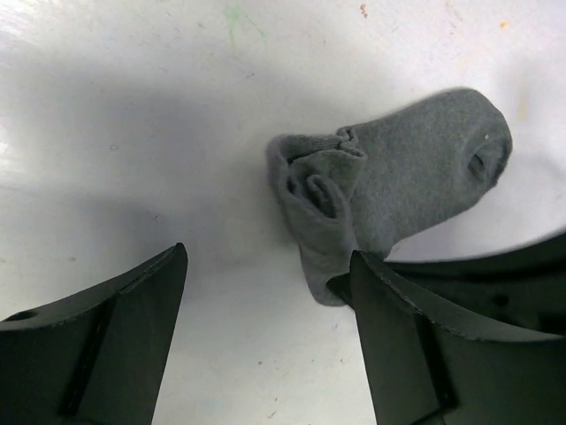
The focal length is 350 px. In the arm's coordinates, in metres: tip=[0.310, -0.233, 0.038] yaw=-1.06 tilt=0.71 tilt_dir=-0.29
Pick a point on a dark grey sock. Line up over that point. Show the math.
Dark grey sock: pixel (364, 188)
Where the gripper would land: (240, 231)
Offset right in the picture ≈ 0.071 m
Offset up in the picture ≈ 0.014 m
Picture right, in the arm's axes = (cos(yaw), sin(yaw)) = (cos(-1.06), sin(-1.06)) = (0.489, -0.872)
Picture up, in the arm's axes = (-sin(yaw), cos(yaw)) = (0.872, 0.489)
Move = offset right × picture right + offset up × picture up = 0.071 × (0.489, -0.872) + 0.014 × (0.872, 0.489) = (0.047, -0.055) m
Goal = tip + move = (0.310, -0.233) + (0.047, -0.055) = (0.357, -0.288) m
Distance to move = √(0.047² + (-0.055)²) = 0.072 m
Lined up before the move (within 0.02 m)? 0.072 ≥ 0.02, so no
